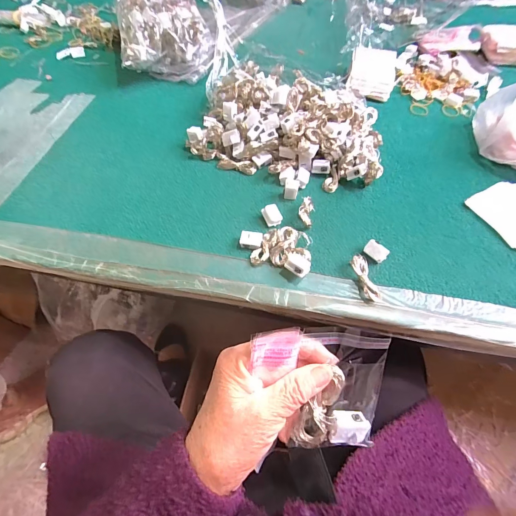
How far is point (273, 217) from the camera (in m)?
0.42
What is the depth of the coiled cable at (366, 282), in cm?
38.4
